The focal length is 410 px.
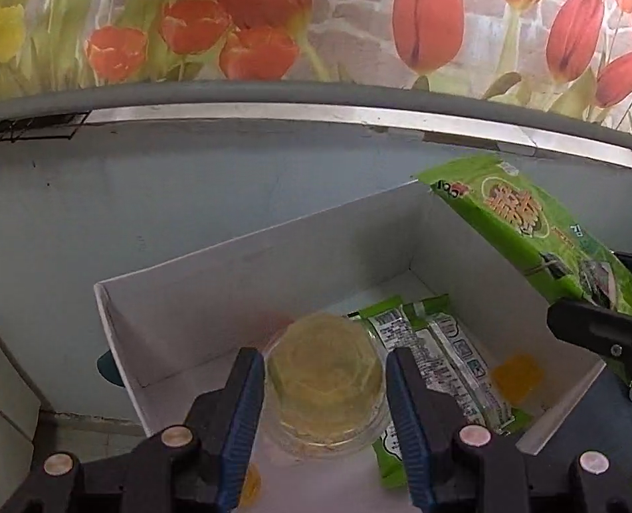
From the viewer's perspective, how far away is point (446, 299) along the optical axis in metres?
0.370

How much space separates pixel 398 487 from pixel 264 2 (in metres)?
0.353

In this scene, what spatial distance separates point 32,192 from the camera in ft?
1.198

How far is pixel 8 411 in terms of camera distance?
1.761 ft

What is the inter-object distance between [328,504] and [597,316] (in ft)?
0.683

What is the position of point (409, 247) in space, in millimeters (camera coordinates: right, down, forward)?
(88, -9, 376)

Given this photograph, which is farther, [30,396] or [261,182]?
[30,396]

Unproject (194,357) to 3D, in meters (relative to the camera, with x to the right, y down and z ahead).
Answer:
(-0.093, 0.077, 0.297)

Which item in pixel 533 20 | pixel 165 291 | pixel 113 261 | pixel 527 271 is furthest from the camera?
pixel 113 261

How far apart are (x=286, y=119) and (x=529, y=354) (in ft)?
0.980

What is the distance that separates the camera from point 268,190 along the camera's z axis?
0.405m

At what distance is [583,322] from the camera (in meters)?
0.141

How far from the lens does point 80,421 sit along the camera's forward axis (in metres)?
0.751

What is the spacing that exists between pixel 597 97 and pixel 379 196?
0.837 ft

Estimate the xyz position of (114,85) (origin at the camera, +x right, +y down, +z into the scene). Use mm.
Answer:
(-151, -127, 258)

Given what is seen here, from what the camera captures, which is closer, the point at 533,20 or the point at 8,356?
the point at 533,20

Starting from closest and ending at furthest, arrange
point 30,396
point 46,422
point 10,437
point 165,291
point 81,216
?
point 165,291 < point 81,216 < point 10,437 < point 30,396 < point 46,422

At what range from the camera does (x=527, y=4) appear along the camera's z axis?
25.2 centimetres

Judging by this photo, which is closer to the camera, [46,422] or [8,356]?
[8,356]

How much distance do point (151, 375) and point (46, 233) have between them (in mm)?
256

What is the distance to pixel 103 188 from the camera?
378mm

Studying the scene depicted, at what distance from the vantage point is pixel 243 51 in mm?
262

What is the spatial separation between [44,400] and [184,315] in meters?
0.701
